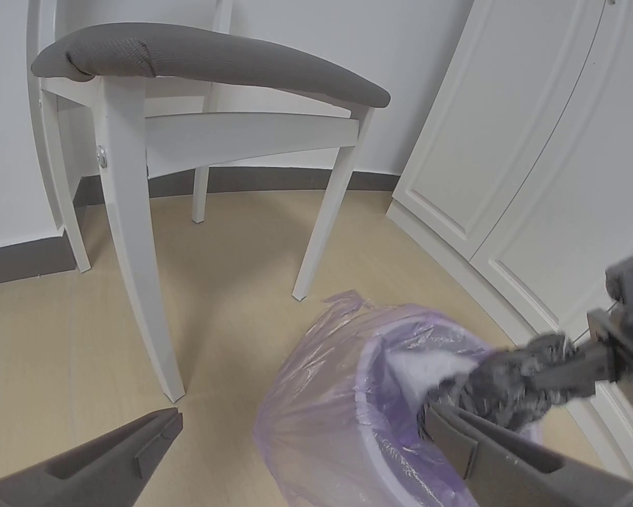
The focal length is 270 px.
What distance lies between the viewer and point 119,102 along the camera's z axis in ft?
0.370

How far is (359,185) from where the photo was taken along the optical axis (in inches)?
48.26

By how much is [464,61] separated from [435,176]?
15.80 inches

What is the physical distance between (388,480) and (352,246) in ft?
2.357

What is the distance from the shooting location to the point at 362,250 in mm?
835

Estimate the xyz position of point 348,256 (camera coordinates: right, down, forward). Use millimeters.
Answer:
(94, 8, 788)

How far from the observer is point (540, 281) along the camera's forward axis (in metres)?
0.629

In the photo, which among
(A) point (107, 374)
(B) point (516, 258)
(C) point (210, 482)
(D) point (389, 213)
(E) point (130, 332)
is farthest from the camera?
(D) point (389, 213)

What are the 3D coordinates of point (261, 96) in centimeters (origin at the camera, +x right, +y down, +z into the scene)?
(-16.0, -47.8, 74.2)

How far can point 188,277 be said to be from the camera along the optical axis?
545mm

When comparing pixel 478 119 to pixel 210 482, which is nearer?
pixel 210 482

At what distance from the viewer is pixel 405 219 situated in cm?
102.7

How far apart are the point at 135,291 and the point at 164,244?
1.539 ft

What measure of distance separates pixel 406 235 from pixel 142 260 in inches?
38.24

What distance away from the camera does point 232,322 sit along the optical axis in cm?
49.0

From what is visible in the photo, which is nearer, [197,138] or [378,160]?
[197,138]

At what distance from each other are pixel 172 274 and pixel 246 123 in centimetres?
45.1

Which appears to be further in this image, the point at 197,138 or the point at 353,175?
the point at 353,175

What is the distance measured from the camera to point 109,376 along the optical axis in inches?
12.84

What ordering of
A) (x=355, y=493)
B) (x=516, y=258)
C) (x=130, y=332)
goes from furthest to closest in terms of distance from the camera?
(x=516, y=258), (x=130, y=332), (x=355, y=493)

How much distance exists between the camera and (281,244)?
0.736 m

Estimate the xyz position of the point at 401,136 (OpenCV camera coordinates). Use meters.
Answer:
(0.390, -0.536, 1.156)

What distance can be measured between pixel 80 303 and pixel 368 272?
704 mm
